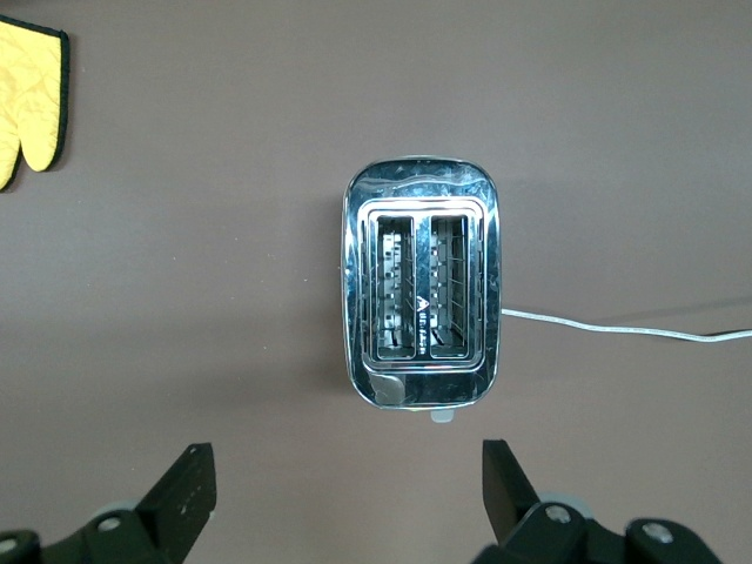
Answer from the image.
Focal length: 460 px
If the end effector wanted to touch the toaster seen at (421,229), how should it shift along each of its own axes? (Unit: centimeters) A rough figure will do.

right 5, up 8, forward 29

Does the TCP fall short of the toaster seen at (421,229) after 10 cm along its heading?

Yep.

